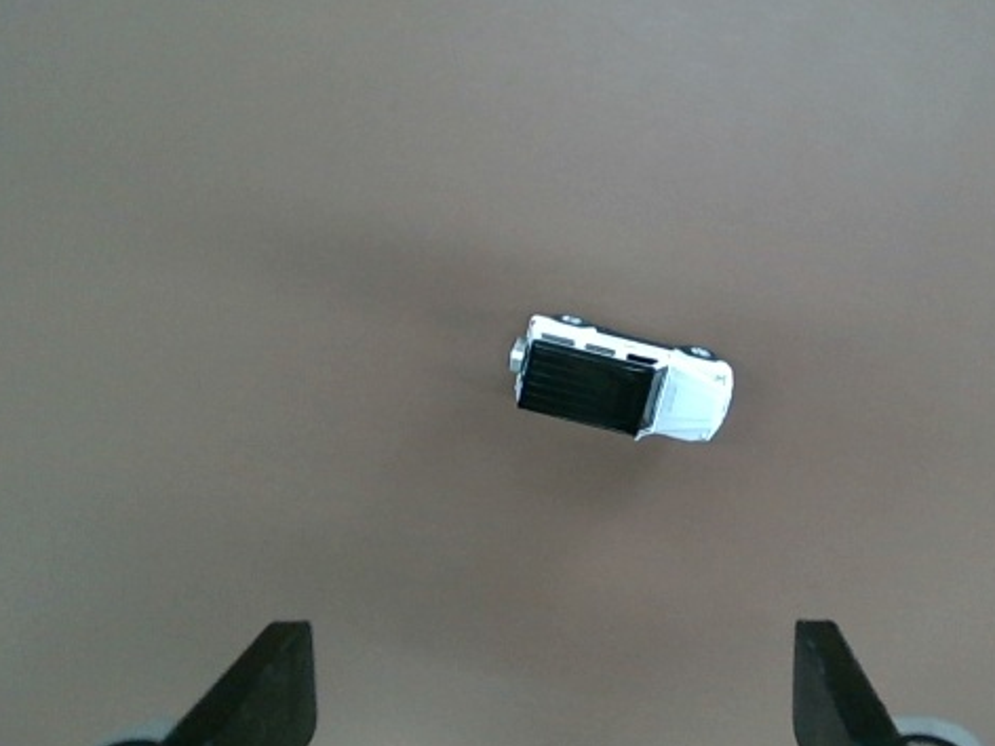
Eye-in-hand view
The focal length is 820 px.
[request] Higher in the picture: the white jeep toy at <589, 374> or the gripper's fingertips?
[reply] The white jeep toy at <589, 374>.
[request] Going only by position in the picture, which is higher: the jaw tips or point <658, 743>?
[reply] The jaw tips.
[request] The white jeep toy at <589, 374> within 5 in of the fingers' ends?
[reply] No.
